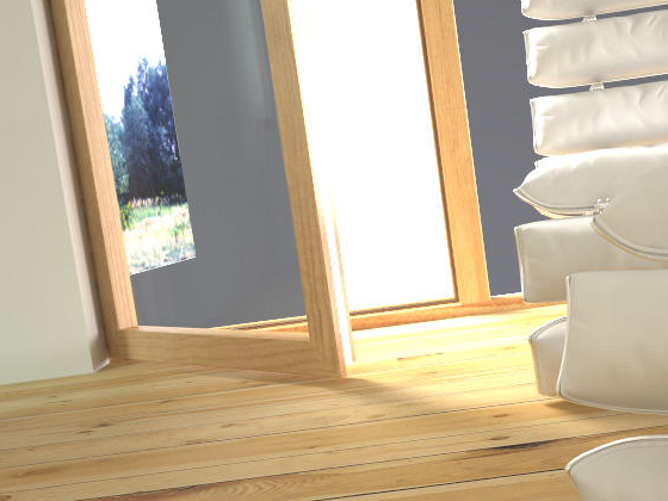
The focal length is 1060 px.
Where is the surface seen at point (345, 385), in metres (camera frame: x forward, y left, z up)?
(2.09, -0.02, -0.27)

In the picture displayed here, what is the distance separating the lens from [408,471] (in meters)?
1.46

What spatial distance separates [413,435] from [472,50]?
53.1 inches

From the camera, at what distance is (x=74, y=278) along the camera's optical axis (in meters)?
2.69

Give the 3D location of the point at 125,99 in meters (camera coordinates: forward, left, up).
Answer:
(2.57, 0.49, 0.36)

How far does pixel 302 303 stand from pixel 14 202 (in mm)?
906

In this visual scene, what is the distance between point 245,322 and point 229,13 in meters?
0.66

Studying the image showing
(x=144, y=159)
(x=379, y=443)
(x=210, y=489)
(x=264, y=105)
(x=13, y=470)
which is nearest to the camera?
(x=210, y=489)

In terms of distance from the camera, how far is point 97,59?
2.65 metres

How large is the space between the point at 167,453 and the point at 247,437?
13 cm

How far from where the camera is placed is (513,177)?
2.72 metres

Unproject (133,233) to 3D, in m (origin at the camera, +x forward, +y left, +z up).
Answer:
(2.65, 0.49, 0.04)

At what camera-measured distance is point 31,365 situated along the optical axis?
8.93 ft

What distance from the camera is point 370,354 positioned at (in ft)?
7.83

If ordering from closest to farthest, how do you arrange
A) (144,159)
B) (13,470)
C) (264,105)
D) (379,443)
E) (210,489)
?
(210,489)
(379,443)
(13,470)
(264,105)
(144,159)

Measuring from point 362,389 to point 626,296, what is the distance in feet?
3.80

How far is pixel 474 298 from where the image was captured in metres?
2.73

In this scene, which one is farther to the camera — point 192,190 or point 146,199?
point 146,199

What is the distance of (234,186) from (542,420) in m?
0.95

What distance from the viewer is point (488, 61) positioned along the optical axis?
2698 mm

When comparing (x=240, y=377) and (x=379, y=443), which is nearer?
(x=379, y=443)

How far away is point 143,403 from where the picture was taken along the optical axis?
87.2 inches
